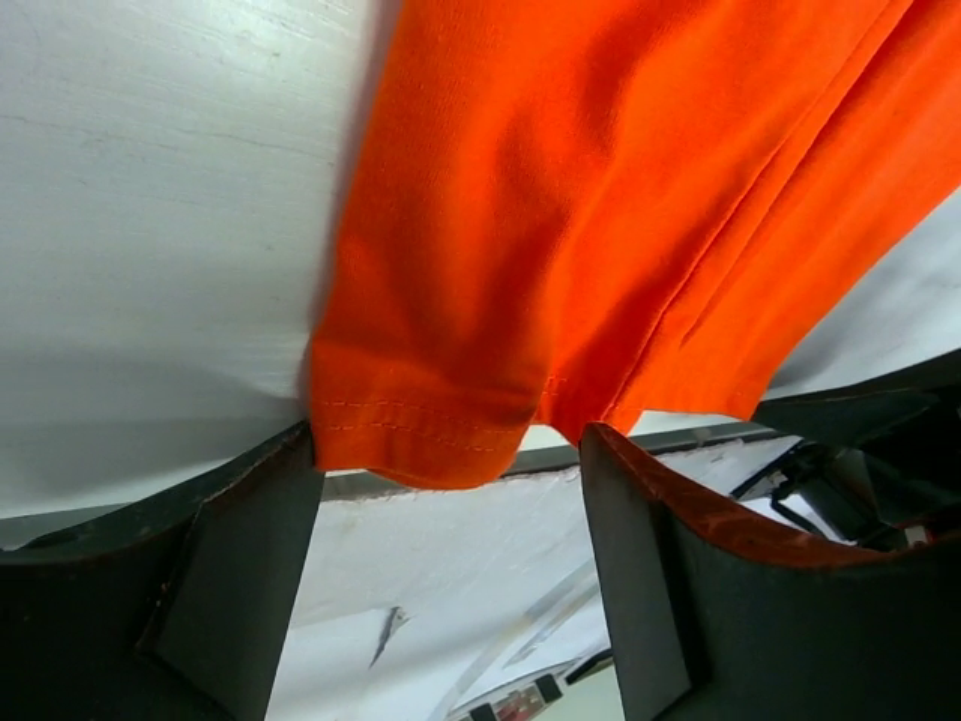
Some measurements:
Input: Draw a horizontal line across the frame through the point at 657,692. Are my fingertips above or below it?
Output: Above
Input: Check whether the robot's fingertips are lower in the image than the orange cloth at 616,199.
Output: Yes
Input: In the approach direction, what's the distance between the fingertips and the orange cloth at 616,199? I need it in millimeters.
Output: 33 millimeters
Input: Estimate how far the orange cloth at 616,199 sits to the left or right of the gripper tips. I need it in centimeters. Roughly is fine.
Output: Right by 4 centimeters
